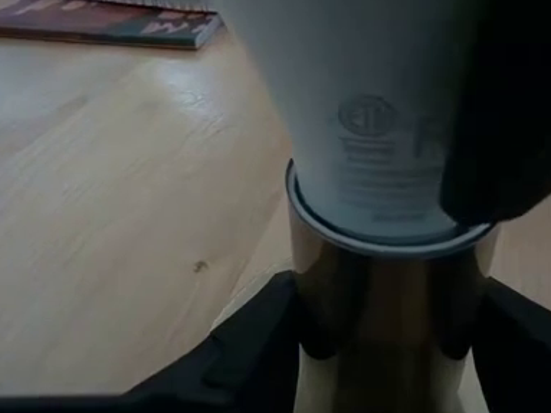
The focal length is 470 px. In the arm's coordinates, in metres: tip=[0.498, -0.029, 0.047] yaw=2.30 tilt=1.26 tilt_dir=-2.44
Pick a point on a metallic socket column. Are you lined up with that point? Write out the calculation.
Metallic socket column: pixel (390, 297)
Going straight down, the gripper lands at: (362, 402)
Error right in the picture ≈ -0.004 m
Error up in the picture ≈ -0.024 m (measured in the arm's xy plane; from this camera angle, the point appears above the landing spot)
Picture right, in the arm's axes = (cos(yaw), sin(yaw)) = (cos(2.30), sin(2.30)) = (-0.666, 0.746)
Picture up, in the arm's axes = (-sin(yaw), cos(yaw)) = (-0.746, -0.666)
Move = error right × picture right + error up × picture up = -0.004 × (-0.666, 0.746) + (-0.024) × (-0.746, -0.666) = (0.021, 0.013) m
New position = tip + move = (0.498, -0.029) + (0.021, 0.013) = (0.519, -0.016) m
Length of the move = √(0.021² + 0.013²) = 0.025 m
Lined up (within 0.02 m)? 0.025 ≥ 0.02, so no
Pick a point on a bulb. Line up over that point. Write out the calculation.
Bulb: pixel (353, 22)
Going straight down, the gripper lands at: (362, 402)
Error right in the picture ≈ -0.014 m
Error up in the picture ≈ -0.026 m (measured in the arm's xy plane; from this camera angle, the point appears above the landing spot)
Picture right, in the arm's axes = (cos(yaw), sin(yaw)) = (cos(2.30), sin(2.30)) = (-0.666, 0.746)
Picture up, in the arm's axes = (-sin(yaw), cos(yaw)) = (-0.746, -0.666)
Move = error right × picture right + error up × picture up = -0.014 × (-0.666, 0.746) + (-0.026) × (-0.746, -0.666) = (0.029, 0.007) m
New position = tip + move = (0.498, -0.029) + (0.029, 0.007) = (0.527, -0.022) m
Length of the move = √(0.029² + 0.007²) = 0.030 m
Lined up to begin with (within 0.02 m)? 0.030 ≥ 0.02, so no
